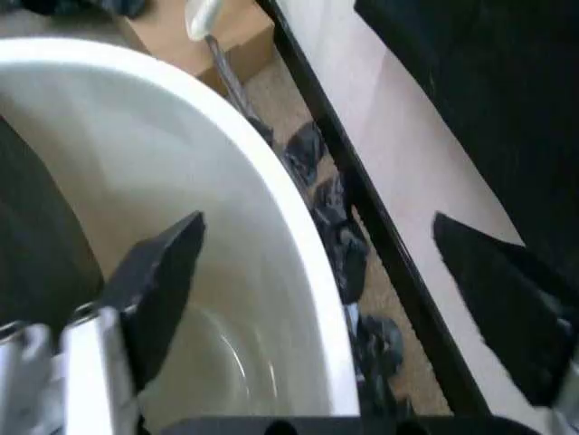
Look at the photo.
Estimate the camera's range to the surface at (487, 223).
261 mm
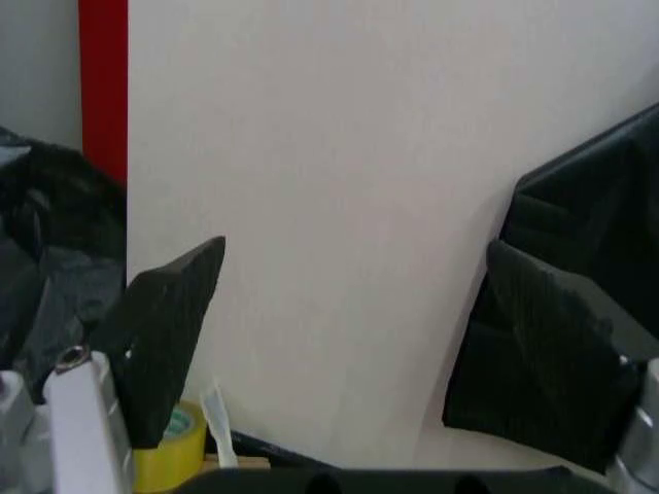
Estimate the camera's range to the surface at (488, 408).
429 mm
